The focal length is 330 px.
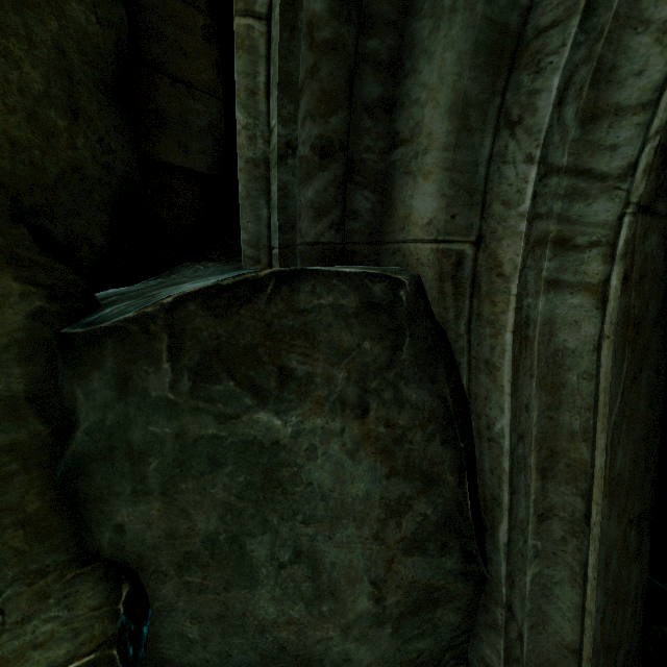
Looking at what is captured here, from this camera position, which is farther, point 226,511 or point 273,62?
point 273,62

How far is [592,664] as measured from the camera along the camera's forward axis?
998 mm

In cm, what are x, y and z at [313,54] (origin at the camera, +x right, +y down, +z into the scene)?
(-5, -75, 90)

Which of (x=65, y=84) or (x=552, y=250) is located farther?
(x=65, y=84)

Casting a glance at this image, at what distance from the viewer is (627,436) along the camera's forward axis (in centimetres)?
95

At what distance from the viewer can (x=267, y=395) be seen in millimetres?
882

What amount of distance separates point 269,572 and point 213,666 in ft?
1.18

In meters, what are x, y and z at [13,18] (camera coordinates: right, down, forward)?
(-0.87, -0.85, 0.90)

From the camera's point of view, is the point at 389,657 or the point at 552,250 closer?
the point at 552,250

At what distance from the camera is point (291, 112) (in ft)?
3.60

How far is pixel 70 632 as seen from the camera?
2.37ft

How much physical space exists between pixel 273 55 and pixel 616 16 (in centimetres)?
90

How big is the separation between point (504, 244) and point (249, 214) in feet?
2.93

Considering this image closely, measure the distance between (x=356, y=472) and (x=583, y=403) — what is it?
676 millimetres

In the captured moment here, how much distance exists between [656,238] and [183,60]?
5.76 feet

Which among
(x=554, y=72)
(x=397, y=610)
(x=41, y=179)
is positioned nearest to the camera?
(x=554, y=72)

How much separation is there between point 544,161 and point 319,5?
0.70 meters

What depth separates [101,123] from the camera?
3.65 feet

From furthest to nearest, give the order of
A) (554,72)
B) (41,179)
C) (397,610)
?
(397,610), (41,179), (554,72)

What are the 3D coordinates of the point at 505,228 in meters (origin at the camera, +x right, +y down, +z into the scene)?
(0.50, -0.30, 0.96)

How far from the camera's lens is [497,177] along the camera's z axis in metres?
0.97

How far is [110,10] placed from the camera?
43.9 inches

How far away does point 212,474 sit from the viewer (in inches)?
34.5
